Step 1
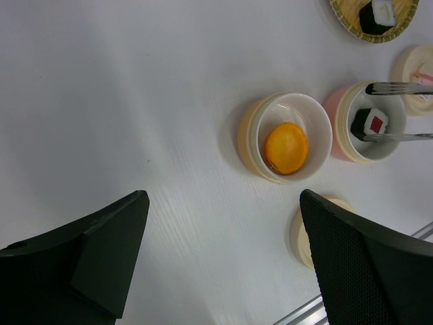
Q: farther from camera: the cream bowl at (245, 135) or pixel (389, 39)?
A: pixel (389, 39)
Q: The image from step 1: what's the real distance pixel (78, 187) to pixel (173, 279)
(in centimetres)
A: ~16.5 cm
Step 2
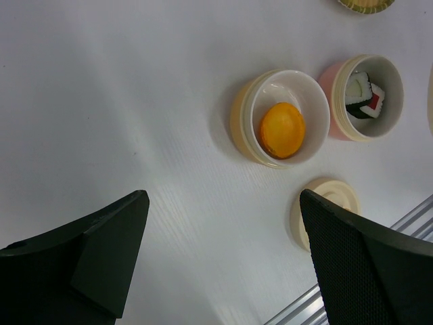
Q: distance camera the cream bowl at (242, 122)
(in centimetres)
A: ~29.1 cm
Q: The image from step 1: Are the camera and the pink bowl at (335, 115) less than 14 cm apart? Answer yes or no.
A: no
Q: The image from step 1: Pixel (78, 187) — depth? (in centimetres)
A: ~29.6 cm
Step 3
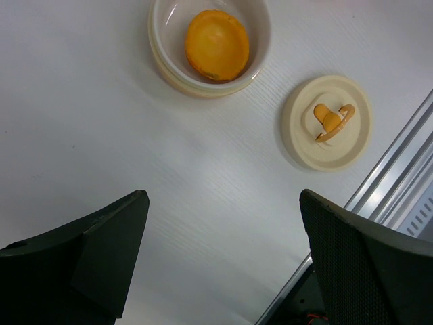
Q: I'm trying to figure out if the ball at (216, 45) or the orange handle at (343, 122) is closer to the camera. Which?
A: the ball
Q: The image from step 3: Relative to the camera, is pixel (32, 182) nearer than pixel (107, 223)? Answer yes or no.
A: no
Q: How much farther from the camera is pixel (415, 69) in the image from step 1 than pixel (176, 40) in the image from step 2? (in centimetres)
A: 13.3 cm
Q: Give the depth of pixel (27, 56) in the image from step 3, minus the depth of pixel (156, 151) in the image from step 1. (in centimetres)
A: -7.6 cm
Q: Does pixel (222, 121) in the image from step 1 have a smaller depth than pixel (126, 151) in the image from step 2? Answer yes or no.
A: no
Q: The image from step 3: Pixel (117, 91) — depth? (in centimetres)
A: ~26.6 cm
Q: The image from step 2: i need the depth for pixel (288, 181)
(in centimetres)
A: ~37.1 cm
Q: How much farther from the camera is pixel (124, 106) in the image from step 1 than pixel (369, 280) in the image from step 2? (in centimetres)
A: 22.6 cm
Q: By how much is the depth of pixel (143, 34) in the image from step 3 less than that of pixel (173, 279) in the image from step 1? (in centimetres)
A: 7.5 cm
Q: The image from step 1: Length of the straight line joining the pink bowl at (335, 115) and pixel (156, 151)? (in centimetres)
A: ~24.2 cm
